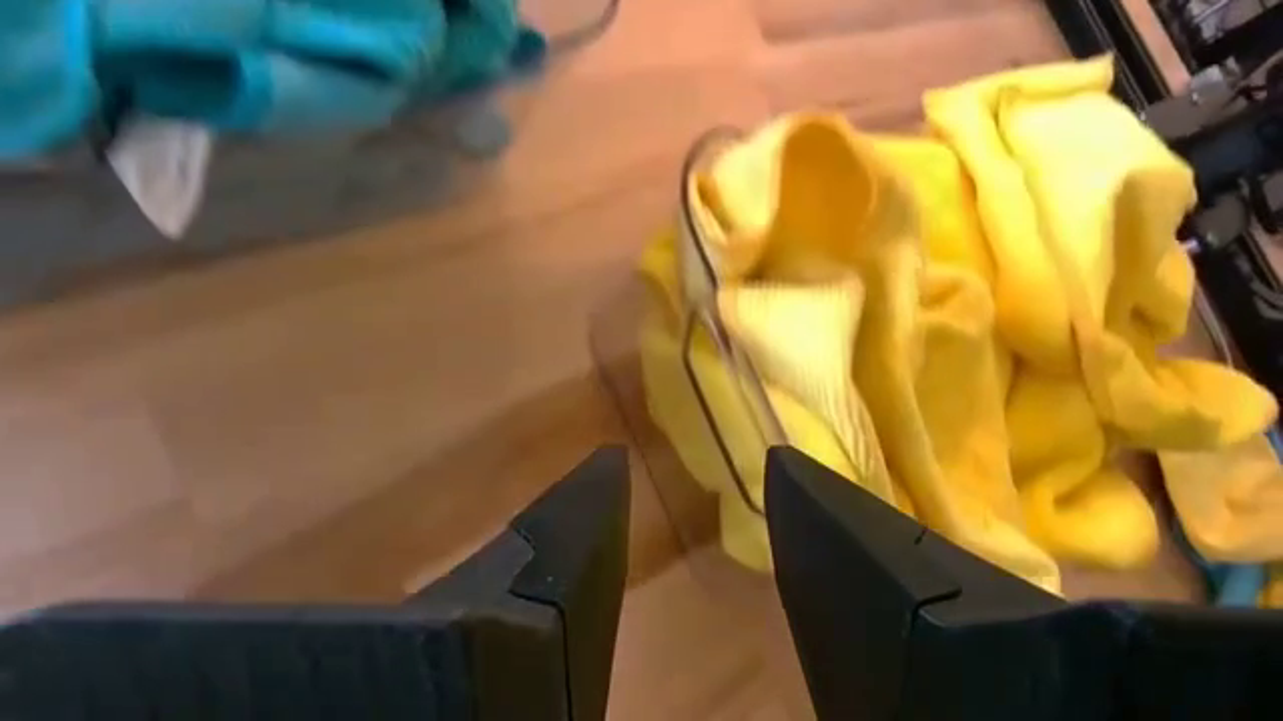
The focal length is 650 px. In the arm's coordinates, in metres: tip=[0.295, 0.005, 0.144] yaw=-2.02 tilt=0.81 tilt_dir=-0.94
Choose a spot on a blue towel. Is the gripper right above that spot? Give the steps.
Blue towel: at (251, 67)
Going straight down, the gripper lands at: (494, 544)
Gap right in the picture ≈ -0.087 m
Gap up in the picture ≈ 0.092 m
Picture right, in the arm's axes = (cos(yaw), sin(yaw)) = (cos(-2.02), sin(-2.02)) = (-0.434, -0.901)
Picture up, in the arm's axes = (-sin(yaw), cos(yaw)) = (0.901, -0.434)
Move = gap right * picture right + gap up * picture up = -0.087 * (-0.434, -0.901) + 0.092 * (0.901, -0.434) = (0.121, 0.038) m
Goal = tip + move = (0.295, 0.005) + (0.121, 0.038) = (0.416, 0.043) m
Length of the move = sqrt(0.121^2 + 0.038^2) = 0.127 m
Lined up (within 0.02 m)? 0.127 >= 0.02, so no
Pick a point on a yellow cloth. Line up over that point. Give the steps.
Yellow cloth: at (955, 261)
Going straight down, the gripper lands at: (494, 544)
Gap right in the picture ≈ 0.135 m
Gap up in the picture ≈ 0.095 m
Picture right, in the arm's axes = (cos(yaw), sin(yaw)) = (cos(-2.02), sin(-2.02)) = (-0.434, -0.901)
Picture up, in the arm's axes = (-sin(yaw), cos(yaw)) = (0.901, -0.434)
Move = gap right * picture right + gap up * picture up = 0.135 * (-0.434, -0.901) + 0.095 * (0.901, -0.434) = (0.027, -0.163) m
Goal = tip + move = (0.295, 0.005) + (0.027, -0.163) = (0.322, -0.158) m
Length of the move = sqrt(0.027^2 + (-0.163)^2) = 0.165 m
Lined up already (within 0.02 m)? 0.165 >= 0.02, so no
